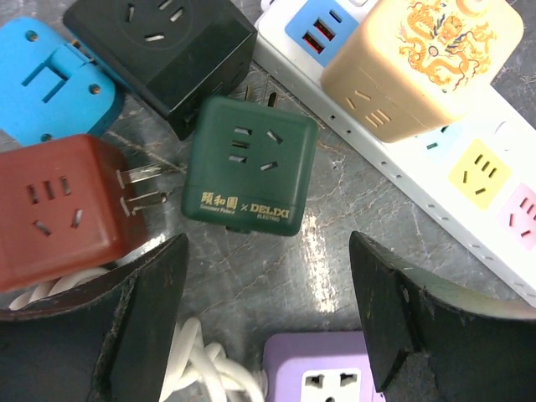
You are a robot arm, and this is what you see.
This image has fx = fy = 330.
| the green cube seen at (249, 163) span across | 55mm. |
| the beige cube seen at (419, 59) depth from viewpoint | 127mm. |
| the green cube seen at (249, 163) ↔ the beige cube seen at (419, 59) distance | 80mm. |
